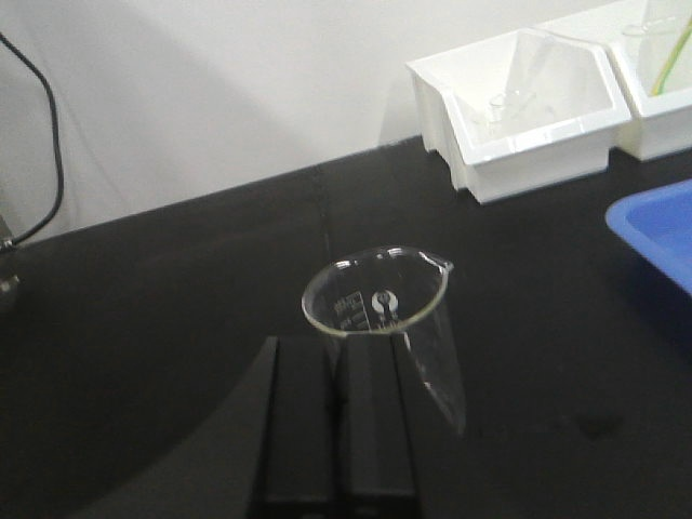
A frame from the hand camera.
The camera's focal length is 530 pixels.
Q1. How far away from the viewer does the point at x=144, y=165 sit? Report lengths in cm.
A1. 77.6

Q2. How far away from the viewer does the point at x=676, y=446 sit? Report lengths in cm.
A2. 27.0

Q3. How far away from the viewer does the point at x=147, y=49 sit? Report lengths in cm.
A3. 70.9

